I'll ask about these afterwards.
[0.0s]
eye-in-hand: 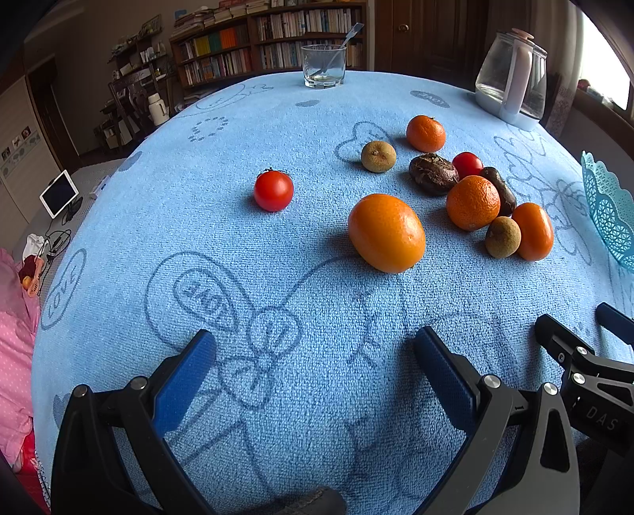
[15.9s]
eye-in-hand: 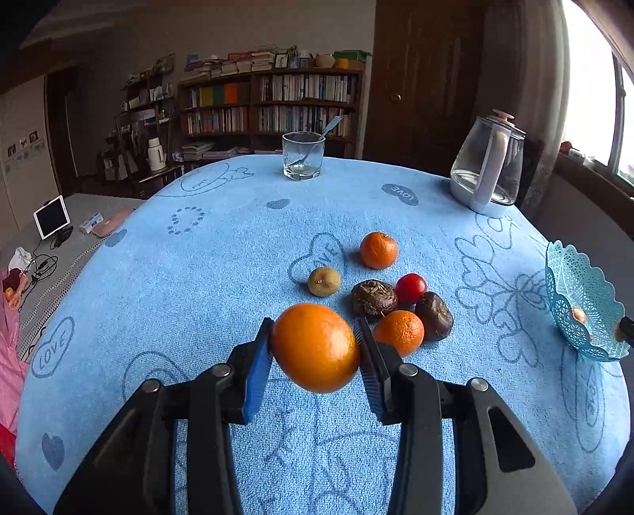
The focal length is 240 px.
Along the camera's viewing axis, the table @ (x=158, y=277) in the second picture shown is 21 cm out.
